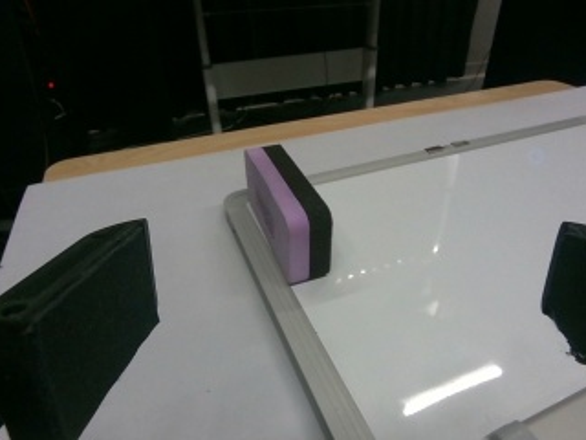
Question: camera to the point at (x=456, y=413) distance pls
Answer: It's roughly 182 mm from the lens.

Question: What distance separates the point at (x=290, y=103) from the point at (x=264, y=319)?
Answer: About 2061 mm, straight-line.

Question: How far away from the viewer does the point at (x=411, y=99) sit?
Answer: 2312 mm from the camera.

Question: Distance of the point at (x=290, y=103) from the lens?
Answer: 2183 mm.

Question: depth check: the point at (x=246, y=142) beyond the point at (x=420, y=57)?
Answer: no

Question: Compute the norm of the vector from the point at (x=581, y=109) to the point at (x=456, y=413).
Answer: Straight line: 504 mm.

